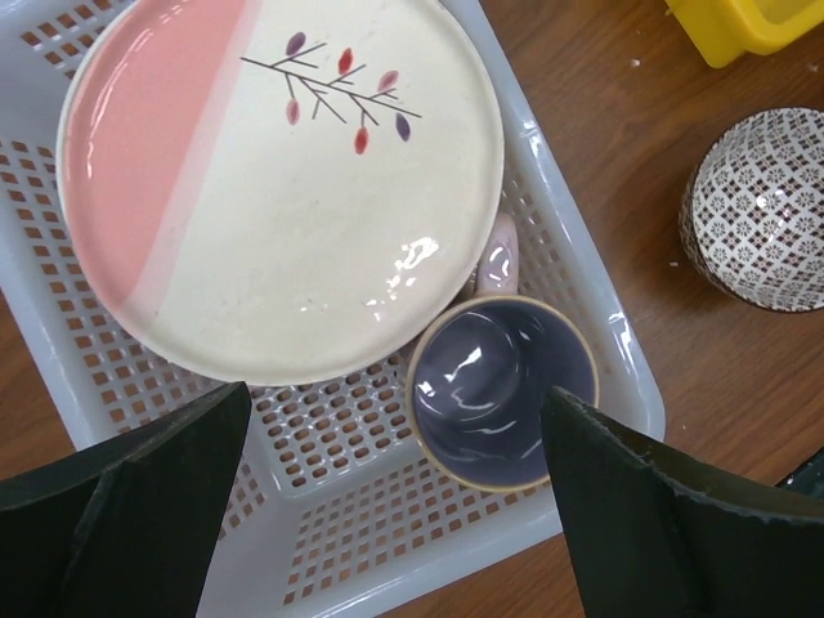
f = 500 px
The gap between the jaw tips and the pink-and-cream plate at (281,166) is about 141 mm.
Compared with the jaws, the plastic bin at (344,524) is off to the left.
The range from the camera to the plastic bin at (344,524) is 292 mm.
